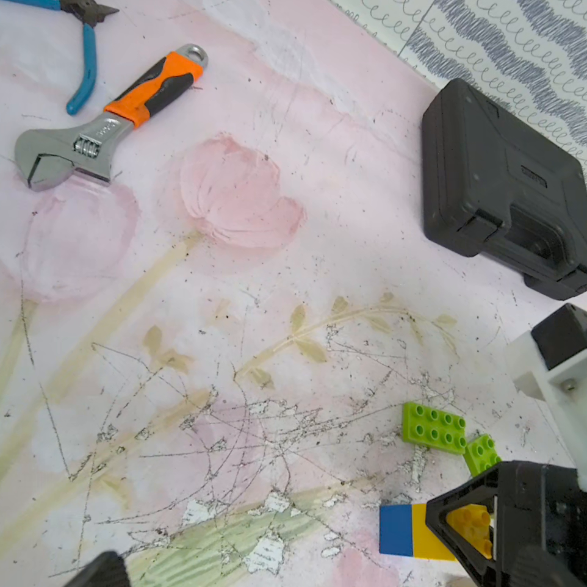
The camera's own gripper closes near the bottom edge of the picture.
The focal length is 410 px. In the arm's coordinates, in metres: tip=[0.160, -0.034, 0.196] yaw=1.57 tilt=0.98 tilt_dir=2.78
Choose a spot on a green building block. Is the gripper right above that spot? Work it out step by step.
Green building block: pixel (433, 429)
Spot straight below the gripper: (174, 554)
Gap right in the image ≈ 0.198 m
Gap up in the image ≈ 0.088 m
Image right, in the arm's axes = (cos(yaw), sin(yaw)) = (cos(1.57), sin(1.57)) = (0.001, 1.000)
Image up, in the arm's axes = (-sin(yaw), cos(yaw)) = (-1.000, 0.001)
Move = gap right · image right + gap up · image up = 0.198 · (0.001, 1.000) + 0.088 · (-1.000, 0.001) = (-0.088, 0.198) m
Target = tip + move = (0.160, -0.034) + (-0.088, 0.198) = (0.072, 0.164) m
Distance to move = √((-0.088)² + 0.198²) = 0.217 m
Lined up (within 0.02 m)? 0.217 ≥ 0.02, so no
